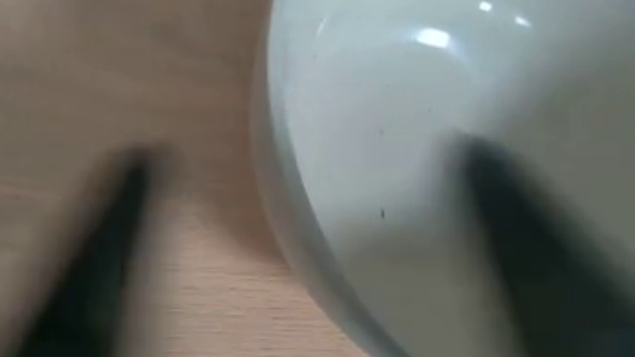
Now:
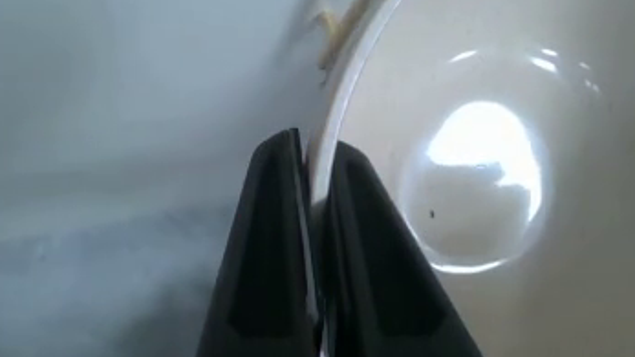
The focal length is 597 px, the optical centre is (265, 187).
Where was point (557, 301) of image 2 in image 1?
out of view
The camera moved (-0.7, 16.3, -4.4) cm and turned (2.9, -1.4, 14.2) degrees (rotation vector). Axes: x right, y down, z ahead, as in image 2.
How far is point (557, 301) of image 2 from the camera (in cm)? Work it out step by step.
Same point in image 1: out of view, so can't triangulate
Depth ≈ 15.5 cm
